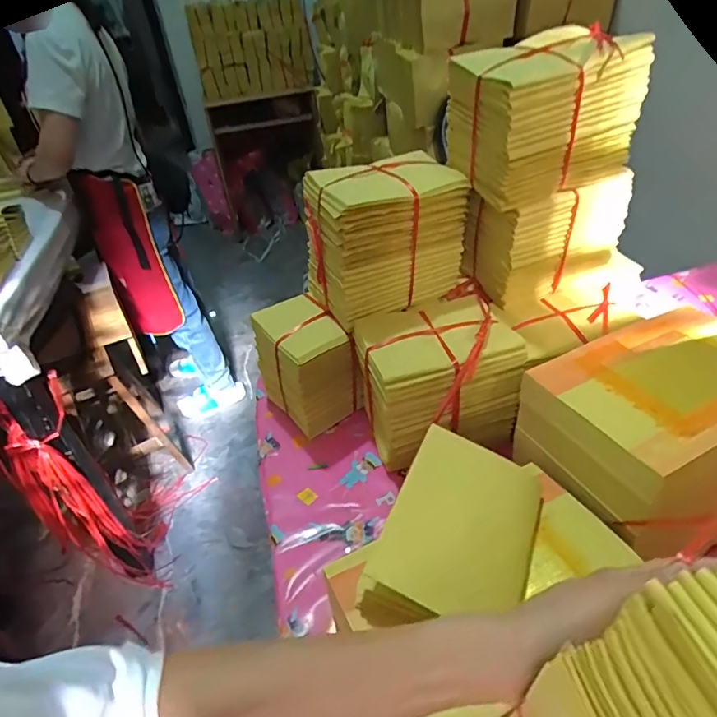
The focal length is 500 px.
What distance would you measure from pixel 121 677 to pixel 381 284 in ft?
1.438

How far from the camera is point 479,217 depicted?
60.2cm

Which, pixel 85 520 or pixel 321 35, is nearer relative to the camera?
pixel 85 520

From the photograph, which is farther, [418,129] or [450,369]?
[418,129]

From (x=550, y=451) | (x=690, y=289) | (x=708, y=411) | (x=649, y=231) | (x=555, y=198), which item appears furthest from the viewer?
(x=649, y=231)

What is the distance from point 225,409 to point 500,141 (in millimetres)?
1546

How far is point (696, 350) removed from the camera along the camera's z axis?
500 mm

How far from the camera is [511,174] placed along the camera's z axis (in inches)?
19.78

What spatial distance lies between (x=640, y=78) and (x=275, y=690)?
60.7cm

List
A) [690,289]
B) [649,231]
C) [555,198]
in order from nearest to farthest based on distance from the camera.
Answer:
1. [555,198]
2. [690,289]
3. [649,231]

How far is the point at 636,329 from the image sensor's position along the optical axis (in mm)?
534

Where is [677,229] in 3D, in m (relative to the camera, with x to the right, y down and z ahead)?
(0.678, -0.273, 1.058)

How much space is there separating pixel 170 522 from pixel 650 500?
1418 millimetres

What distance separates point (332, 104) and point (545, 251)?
156.2 cm

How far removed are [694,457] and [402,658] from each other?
283mm

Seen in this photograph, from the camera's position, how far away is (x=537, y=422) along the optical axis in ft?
1.638

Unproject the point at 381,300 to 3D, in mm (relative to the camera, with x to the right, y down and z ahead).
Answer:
(27, -70, 602)

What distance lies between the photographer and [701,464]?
391 millimetres

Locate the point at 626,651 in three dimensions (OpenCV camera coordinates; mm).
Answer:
(121, 133, 226)

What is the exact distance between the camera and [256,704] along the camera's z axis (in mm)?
284

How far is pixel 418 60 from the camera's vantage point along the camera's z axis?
112.3 cm

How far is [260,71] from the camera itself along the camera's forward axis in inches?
88.57

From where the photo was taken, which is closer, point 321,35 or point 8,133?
point 321,35
